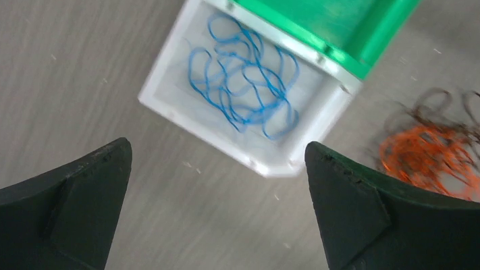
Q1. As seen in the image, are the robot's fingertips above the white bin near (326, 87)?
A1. no

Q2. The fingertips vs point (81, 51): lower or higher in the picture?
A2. lower

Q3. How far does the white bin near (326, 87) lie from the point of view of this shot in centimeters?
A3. about 30.3 centimeters

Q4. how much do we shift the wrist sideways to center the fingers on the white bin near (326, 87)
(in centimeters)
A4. right: 11.1 centimeters

